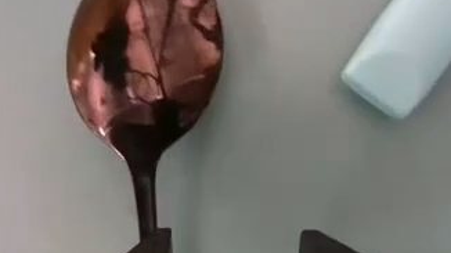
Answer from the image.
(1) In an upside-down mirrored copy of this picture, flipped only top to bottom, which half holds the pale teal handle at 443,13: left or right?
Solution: right
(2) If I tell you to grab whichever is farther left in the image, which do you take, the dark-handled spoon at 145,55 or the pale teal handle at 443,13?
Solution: the dark-handled spoon
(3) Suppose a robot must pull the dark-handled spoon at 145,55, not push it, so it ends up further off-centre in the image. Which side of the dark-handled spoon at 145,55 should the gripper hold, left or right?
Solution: left
